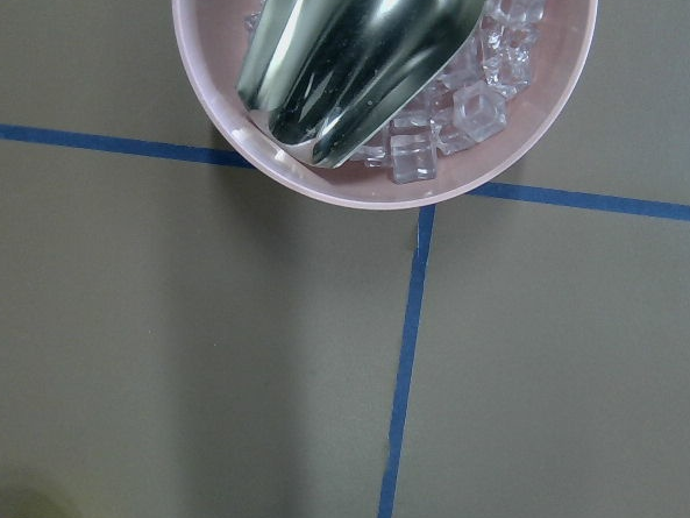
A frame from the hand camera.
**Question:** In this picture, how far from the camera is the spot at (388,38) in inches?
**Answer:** 10.6 inches.

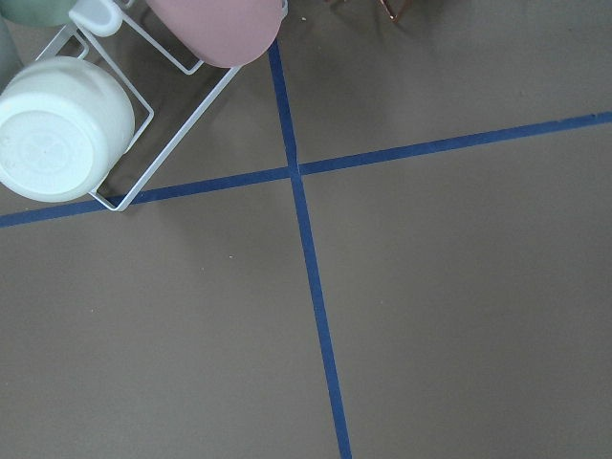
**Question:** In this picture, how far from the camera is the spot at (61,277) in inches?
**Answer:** 15.4 inches.

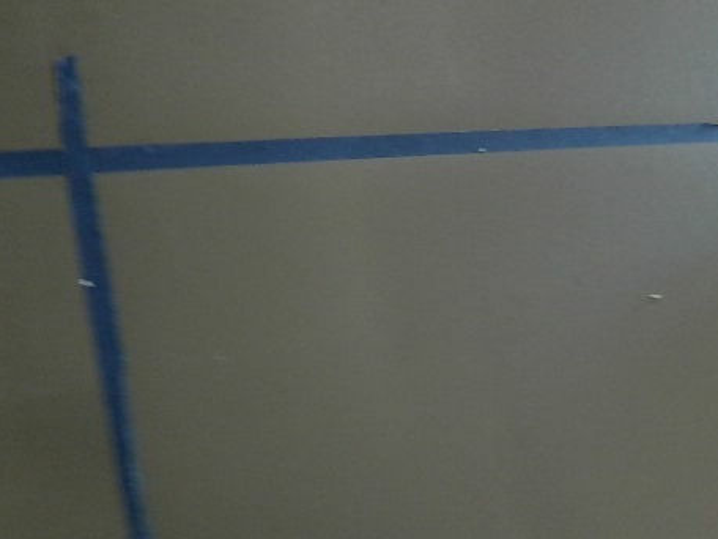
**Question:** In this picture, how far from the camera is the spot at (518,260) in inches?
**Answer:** 12.9 inches.

